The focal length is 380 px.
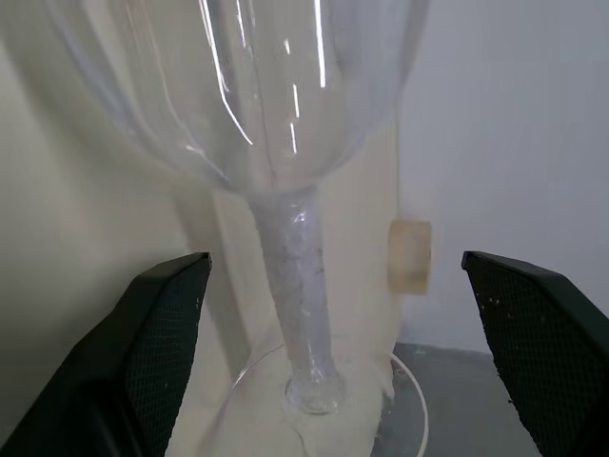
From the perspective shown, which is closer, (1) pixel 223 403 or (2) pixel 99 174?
(2) pixel 99 174

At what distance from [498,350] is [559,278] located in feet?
0.076

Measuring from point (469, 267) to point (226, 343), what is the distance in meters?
0.086

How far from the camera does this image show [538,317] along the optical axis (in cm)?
7.2

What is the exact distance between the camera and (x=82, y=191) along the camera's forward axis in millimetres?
79

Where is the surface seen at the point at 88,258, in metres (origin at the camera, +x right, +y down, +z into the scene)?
(-0.046, 0.006, 0.081)

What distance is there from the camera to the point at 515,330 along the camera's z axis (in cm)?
8.0

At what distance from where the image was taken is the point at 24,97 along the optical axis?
68mm

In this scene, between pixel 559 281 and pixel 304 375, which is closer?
pixel 559 281

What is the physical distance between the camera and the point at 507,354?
0.083 m

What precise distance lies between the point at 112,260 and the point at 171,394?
0.112ft

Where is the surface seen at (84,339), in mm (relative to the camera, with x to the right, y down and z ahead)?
(-35, 18, 60)

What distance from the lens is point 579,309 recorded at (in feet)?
0.217

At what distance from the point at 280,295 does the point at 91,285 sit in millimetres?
49

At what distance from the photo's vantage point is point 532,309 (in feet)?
0.241

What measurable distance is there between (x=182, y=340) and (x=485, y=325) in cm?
7.3

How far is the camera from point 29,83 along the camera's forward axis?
0.068 meters

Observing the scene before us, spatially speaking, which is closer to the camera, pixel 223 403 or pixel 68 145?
pixel 68 145

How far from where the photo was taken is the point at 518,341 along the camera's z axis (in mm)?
79

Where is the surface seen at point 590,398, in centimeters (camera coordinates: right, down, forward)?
(4.7, 2.8, 6.1)
